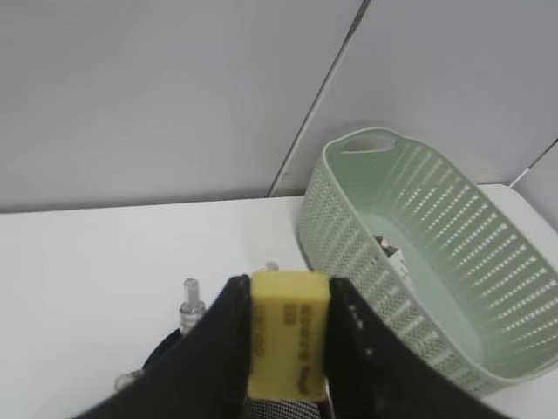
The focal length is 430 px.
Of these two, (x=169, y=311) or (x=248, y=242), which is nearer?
(x=169, y=311)

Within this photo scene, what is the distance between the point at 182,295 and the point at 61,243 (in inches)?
3.59

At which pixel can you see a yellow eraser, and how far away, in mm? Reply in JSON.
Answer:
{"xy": [288, 341], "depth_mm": 106}

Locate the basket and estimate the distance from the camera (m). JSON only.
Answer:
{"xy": [418, 263], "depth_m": 0.414}

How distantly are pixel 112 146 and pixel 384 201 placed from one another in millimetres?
264

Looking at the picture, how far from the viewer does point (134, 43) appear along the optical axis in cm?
25.8

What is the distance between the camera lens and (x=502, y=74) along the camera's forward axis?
415 millimetres

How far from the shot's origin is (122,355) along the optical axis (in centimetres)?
26.5

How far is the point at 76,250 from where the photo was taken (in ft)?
0.99

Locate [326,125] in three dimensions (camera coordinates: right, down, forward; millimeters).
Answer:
(42, -61, 377)

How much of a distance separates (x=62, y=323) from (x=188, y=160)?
14.7 centimetres

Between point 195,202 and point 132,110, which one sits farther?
point 195,202

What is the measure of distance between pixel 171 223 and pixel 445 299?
0.25 metres

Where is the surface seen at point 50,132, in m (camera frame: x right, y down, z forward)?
(-0.149, -0.040, 0.281)

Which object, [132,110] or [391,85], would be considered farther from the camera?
[391,85]

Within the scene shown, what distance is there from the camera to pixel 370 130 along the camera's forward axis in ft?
1.21

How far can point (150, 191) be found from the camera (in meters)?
0.36

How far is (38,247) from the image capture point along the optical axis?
0.965ft

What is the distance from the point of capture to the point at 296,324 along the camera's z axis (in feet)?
0.34
